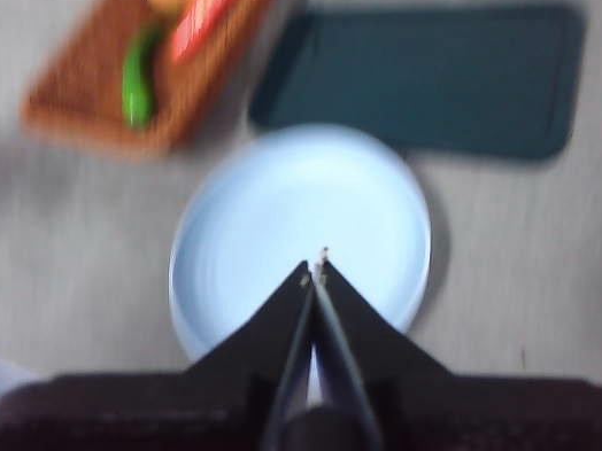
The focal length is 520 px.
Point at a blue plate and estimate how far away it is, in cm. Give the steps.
Pixel: (295, 211)
Endpoints: (171, 253), (428, 218)
Size in the image = √((428 − 171)² + (253 − 218)²) = 259 px
Physical size ≈ 20.2 cm
Depth = focal length × physical size / size in the image = 520 × 20.2 / 259 = 40.6 cm
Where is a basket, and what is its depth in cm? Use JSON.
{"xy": [82, 90], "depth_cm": 54.7}
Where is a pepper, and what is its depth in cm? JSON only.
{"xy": [141, 77], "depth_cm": 53.0}
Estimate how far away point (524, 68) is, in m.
0.41
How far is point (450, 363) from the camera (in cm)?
32.8
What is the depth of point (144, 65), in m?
0.54
